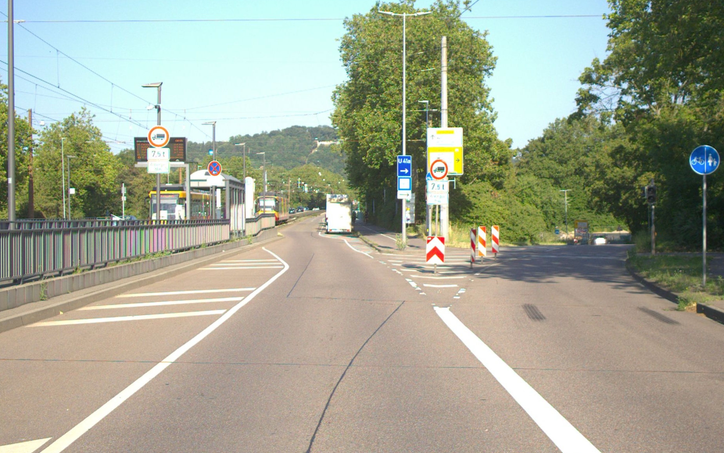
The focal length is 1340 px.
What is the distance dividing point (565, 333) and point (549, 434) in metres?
9.39

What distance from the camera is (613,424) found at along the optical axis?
10261 mm

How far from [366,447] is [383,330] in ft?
32.6

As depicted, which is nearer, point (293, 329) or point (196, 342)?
point (196, 342)

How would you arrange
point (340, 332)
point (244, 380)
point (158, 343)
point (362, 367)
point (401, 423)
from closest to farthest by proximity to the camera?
1. point (401, 423)
2. point (244, 380)
3. point (362, 367)
4. point (158, 343)
5. point (340, 332)

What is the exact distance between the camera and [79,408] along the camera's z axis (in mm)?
10671

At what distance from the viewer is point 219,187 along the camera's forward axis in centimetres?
5106

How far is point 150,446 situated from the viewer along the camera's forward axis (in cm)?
906

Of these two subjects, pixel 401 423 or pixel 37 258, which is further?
pixel 37 258

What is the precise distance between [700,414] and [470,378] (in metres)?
2.84

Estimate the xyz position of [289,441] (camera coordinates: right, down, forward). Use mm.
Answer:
(-503, 1476, 9267)

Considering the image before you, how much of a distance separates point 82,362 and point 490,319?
8760 millimetres

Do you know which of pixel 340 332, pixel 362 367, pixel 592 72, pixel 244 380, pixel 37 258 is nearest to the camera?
pixel 244 380

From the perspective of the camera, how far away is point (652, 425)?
33.8 ft

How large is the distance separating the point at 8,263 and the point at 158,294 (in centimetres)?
714

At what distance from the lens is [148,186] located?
3640 centimetres

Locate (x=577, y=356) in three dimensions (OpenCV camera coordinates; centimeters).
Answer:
(252, 150, 1564)

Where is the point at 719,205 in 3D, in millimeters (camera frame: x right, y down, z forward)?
(16824, -985, 63197)

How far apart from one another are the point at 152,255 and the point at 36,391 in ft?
66.8

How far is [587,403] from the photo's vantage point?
37.6ft

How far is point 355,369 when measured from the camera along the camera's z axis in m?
13.8

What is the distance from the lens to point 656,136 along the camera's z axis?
69141 millimetres
